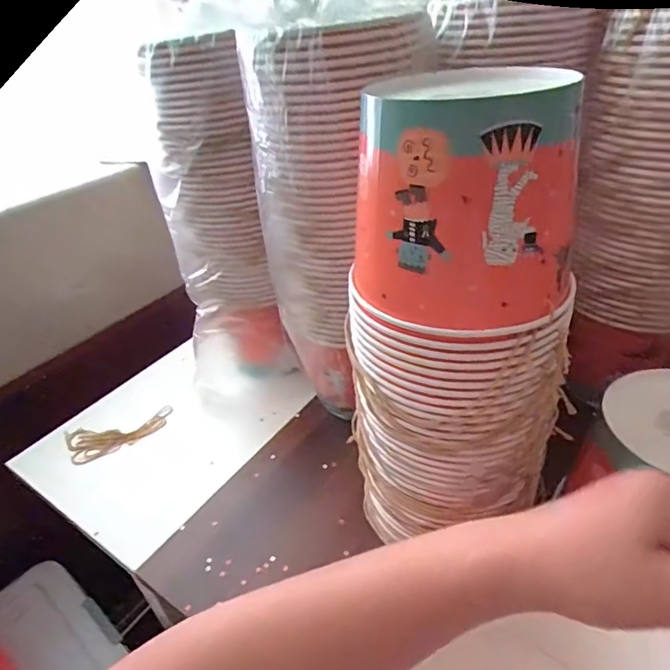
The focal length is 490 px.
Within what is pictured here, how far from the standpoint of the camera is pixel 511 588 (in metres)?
0.222

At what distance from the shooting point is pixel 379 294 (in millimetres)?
333

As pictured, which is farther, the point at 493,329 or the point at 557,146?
the point at 493,329

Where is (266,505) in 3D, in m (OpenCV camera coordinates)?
(-0.074, 0.185, 0.530)

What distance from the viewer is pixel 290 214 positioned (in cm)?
46.7

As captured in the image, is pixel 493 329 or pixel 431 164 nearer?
pixel 431 164

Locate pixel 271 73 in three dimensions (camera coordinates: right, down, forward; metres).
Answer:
(-0.053, -0.218, 0.408)

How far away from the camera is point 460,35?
0.462m

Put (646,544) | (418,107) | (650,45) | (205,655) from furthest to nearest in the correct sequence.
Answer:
(650,45) → (418,107) → (205,655) → (646,544)

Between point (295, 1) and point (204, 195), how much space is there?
0.816 ft

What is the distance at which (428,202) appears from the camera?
283mm

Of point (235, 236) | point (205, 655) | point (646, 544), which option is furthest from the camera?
point (235, 236)

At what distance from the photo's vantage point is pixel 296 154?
426 millimetres

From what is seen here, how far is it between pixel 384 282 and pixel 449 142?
0.317 ft

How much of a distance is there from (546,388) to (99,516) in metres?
0.628

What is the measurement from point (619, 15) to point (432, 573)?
18.47 inches

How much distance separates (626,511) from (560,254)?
15.6 centimetres

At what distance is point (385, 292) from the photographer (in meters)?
0.328

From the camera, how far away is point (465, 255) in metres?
0.288

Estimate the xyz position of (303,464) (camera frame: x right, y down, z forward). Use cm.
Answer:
(-3.7, 15.3, 57.8)

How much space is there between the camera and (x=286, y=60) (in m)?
0.396

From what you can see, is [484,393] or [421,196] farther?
[484,393]

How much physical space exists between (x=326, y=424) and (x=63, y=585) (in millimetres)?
618
